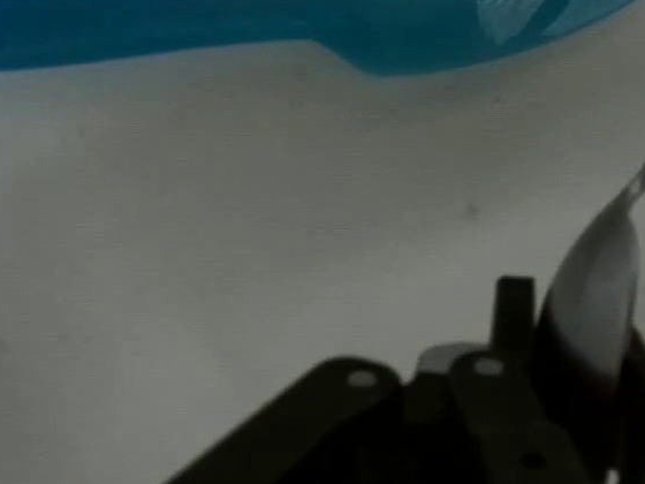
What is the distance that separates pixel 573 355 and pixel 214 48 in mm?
128

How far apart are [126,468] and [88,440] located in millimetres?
14

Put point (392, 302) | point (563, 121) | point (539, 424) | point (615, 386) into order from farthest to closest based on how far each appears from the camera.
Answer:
point (392, 302) → point (563, 121) → point (615, 386) → point (539, 424)

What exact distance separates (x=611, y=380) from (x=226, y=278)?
0.134 meters

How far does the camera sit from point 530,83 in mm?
219

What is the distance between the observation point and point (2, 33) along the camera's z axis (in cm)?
21.6

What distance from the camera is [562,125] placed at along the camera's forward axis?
0.730 ft

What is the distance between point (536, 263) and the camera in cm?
23.7

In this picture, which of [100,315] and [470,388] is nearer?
[470,388]

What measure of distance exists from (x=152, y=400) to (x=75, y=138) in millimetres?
80

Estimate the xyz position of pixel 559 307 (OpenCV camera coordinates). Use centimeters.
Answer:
(4.1, 1.1, 14.3)

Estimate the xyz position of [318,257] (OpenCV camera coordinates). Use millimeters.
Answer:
(-1, 4, 239)

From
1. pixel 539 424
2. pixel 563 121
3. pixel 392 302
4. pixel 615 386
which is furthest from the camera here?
pixel 392 302

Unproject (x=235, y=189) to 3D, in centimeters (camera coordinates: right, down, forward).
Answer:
(-2.3, -1.4, 23.3)

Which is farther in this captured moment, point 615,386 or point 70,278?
point 70,278

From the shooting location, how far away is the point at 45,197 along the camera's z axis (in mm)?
235

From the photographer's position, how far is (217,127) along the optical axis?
0.227 metres

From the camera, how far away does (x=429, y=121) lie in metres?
0.224

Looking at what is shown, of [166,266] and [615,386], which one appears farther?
[166,266]

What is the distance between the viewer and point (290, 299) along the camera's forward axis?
244 mm

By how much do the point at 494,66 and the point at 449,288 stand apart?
64mm

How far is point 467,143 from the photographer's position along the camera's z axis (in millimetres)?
225

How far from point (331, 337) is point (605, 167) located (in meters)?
0.092
